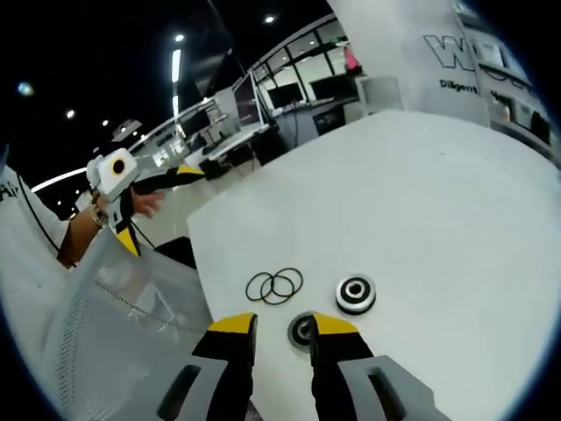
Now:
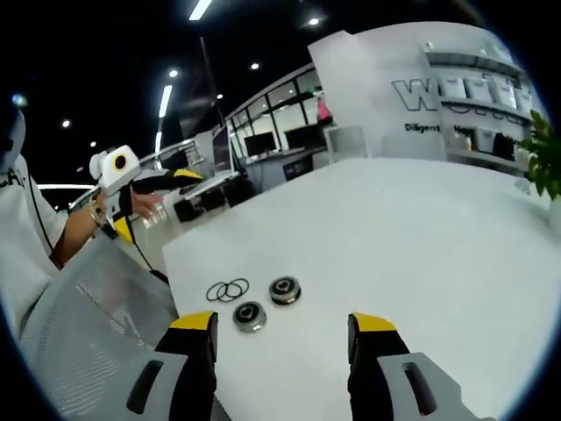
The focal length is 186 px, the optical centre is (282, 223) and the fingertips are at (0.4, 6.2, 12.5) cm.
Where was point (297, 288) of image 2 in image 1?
[373, 293]
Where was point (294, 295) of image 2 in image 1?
[369, 302]
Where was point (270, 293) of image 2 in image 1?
[338, 298]
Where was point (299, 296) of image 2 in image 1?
[373, 302]
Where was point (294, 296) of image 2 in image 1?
[368, 303]
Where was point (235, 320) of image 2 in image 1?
[292, 340]
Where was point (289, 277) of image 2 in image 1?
[361, 276]
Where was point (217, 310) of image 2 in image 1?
[261, 313]
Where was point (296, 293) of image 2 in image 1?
[372, 300]
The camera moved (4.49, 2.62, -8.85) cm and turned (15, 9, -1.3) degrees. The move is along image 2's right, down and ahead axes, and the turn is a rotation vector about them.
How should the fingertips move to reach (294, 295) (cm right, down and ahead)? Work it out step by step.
Same point in image 1: (369, 302)
Lens distortion: too large to triangulate
Depth by eye ~ 23.1 cm
Right of the camera ~ 1.5 cm
Down from the camera ~ 9.5 cm
From the fingertips = (right, down, depth) - fingertips = (1.5, 9.5, 23.1) - (0.4, 6.2, 12.5) = (1.1, 3.3, 10.6) cm
If I closed now, would that point be between the fingertips? no
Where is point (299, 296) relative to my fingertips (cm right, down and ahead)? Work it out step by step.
Same point in image 1: (373, 302)
Lens distortion: too large to triangulate
Depth by eye ~ 23.9 cm
Right of the camera ~ 2.2 cm
Down from the camera ~ 10.0 cm
From the fingertips = (right, down, depth) - fingertips = (2.2, 10.0, 23.9) - (0.4, 6.2, 12.5) = (1.8, 3.8, 11.4) cm
If I closed now, would that point be between the fingertips? no
